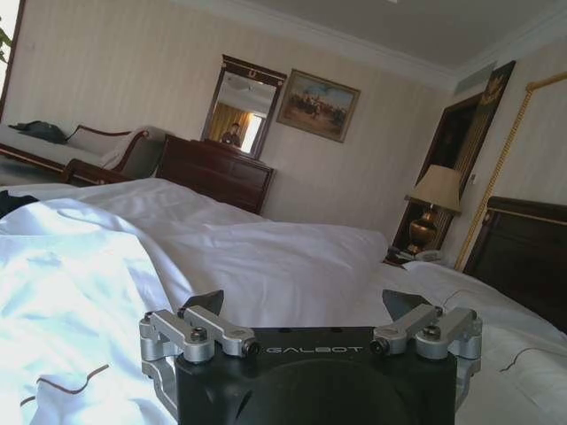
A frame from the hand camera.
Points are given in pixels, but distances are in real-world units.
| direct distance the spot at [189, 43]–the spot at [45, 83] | 1.68 meters |
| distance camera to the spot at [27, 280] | 0.51 meters |
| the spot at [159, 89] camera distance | 3.85 meters |
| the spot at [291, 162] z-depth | 3.92 meters |
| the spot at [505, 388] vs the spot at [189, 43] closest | the spot at [505, 388] |
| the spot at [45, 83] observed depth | 3.87 meters |
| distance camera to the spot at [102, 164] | 3.37 meters |
